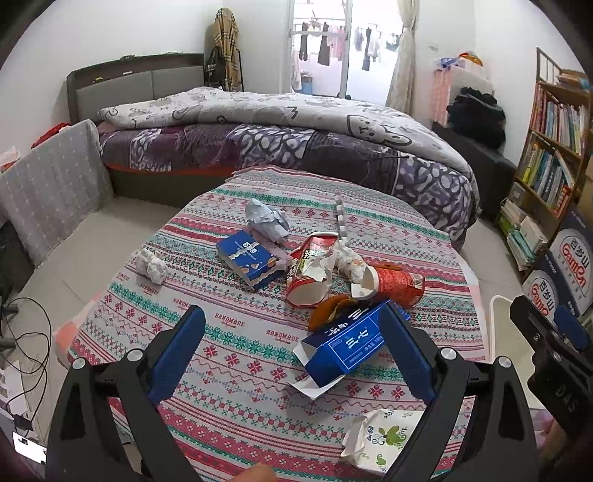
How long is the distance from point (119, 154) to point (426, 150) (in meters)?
1.28

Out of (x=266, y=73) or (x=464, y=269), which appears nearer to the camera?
(x=464, y=269)

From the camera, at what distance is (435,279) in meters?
0.34

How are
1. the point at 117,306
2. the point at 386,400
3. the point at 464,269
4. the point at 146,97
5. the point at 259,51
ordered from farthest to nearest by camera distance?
the point at 259,51
the point at 146,97
the point at 464,269
the point at 117,306
the point at 386,400

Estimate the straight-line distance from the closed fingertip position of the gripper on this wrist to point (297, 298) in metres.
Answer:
0.16

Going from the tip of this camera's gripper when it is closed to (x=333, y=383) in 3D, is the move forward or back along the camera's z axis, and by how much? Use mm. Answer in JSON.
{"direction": "forward", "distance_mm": 51}

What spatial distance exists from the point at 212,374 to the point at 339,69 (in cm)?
291.2

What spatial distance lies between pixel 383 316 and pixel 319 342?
0.466 feet

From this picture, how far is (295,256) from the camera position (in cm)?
33.9

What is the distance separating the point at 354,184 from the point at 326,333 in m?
0.45

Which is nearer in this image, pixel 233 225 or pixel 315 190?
pixel 233 225

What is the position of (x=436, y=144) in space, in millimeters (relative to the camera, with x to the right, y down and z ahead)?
(479, -336, 592)

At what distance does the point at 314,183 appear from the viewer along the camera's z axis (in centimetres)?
55.2

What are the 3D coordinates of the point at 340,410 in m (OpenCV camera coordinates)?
(0.051, 0.176, 0.193)

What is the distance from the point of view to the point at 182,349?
82 mm

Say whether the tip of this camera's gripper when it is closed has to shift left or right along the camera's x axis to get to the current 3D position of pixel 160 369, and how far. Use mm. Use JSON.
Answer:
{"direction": "left", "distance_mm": 47}

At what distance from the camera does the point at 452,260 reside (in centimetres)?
37.9

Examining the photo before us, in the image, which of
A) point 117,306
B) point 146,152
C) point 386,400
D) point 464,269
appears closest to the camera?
point 386,400

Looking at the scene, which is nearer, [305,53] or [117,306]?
[117,306]

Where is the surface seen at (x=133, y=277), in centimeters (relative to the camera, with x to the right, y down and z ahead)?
(-25.9, 5.2, 30.6)

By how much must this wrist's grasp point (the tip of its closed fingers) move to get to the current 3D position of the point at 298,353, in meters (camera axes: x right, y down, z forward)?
(0.008, 0.084, 0.101)

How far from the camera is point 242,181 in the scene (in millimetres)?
541

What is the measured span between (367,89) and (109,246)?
2.77m

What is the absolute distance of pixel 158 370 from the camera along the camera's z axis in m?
0.06

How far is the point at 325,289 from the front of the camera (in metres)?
0.29

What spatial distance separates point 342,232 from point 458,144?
5.538ft

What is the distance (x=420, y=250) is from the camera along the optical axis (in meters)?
0.39
